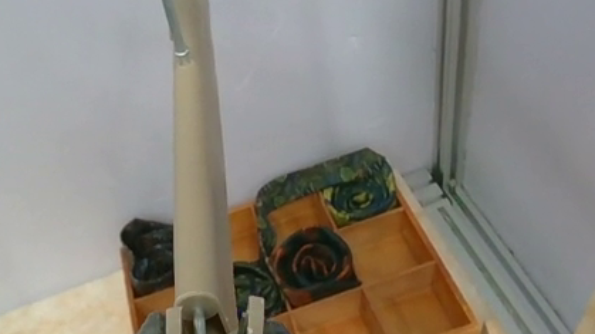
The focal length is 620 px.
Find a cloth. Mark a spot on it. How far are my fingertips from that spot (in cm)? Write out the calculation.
Where the fingertips would meet: pixel (226, 333), depth ≈ 14.9 cm
Cloth: pixel (311, 259), depth ≈ 69.0 cm
Forward = object depth − fingertip depth = 69.0 − 14.9 = 54.1 cm
Right of the fingertips ≈ 8.1 cm
Down from the fingertips ≈ -0.8 cm
Total distance = √(forward² + right² + down²) = √(54.1² + 8.1² + (-0.8)²) = 54.7 cm
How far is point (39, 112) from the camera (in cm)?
63.1
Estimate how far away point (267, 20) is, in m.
0.622
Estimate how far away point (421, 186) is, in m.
0.826
